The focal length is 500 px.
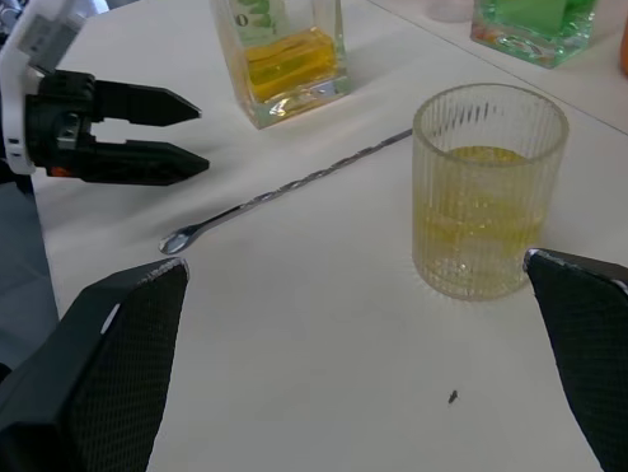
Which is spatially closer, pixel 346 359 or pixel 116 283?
pixel 116 283

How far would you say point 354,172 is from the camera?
35.8 centimetres

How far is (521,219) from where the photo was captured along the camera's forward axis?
9.04 inches

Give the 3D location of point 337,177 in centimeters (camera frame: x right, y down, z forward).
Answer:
(1.7, -4.2, 35.6)

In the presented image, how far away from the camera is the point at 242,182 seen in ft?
1.194

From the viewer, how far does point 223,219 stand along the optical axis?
33.7 centimetres

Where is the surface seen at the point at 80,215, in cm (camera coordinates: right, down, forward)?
(-16.8, -1.5, 35.6)

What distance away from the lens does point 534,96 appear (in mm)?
241

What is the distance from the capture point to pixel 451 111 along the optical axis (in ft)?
0.835

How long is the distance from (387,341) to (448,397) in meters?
0.041

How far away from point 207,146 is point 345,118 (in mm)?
114

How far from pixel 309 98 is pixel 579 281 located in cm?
35.4

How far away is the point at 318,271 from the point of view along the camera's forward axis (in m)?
0.297

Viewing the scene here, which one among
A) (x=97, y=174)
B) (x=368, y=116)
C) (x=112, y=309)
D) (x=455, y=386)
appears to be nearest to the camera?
(x=112, y=309)

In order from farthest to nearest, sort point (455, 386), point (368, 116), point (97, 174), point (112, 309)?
point (368, 116), point (97, 174), point (455, 386), point (112, 309)

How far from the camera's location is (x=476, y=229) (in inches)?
9.31

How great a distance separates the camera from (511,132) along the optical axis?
0.258 meters

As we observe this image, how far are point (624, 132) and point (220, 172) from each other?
295 millimetres

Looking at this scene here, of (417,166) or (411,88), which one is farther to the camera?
(411,88)

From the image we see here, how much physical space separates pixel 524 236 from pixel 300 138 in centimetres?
20.8

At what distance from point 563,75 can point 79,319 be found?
0.448 metres

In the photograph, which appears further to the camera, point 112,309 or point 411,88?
point 411,88

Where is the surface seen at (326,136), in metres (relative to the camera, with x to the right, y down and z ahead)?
(0.010, -0.078, 0.394)
